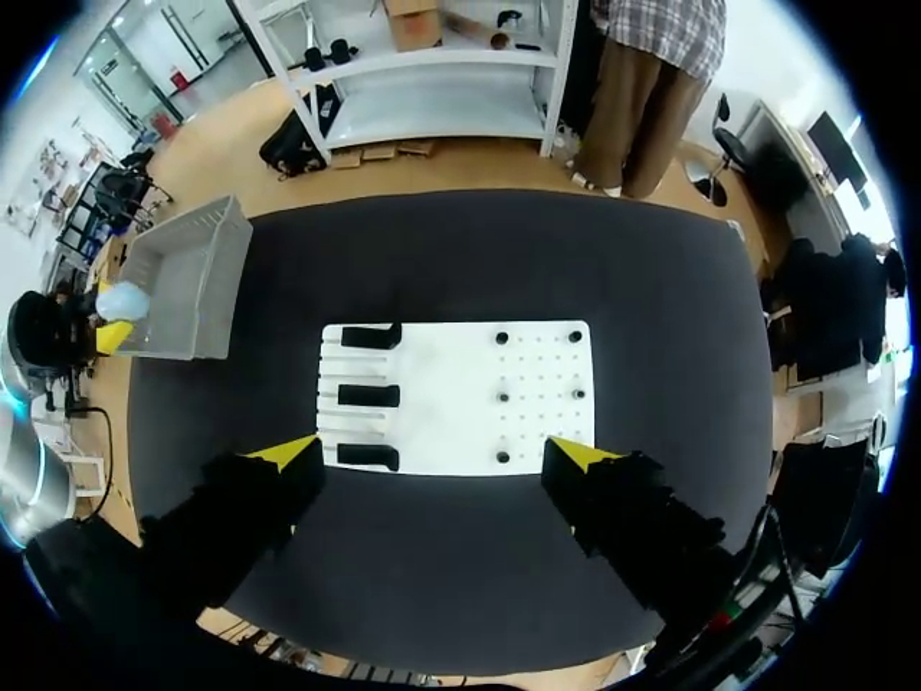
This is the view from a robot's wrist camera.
Can I get the width of the board?
Answer:
6.2 inches.
If you stretched a string from the board @ (461,362) straight to the grey box @ (189,281), how long would it be?
Answer:
19.1 inches.
Which one is farther, camera-wise: the grey box or the board?
Answer:
The grey box.
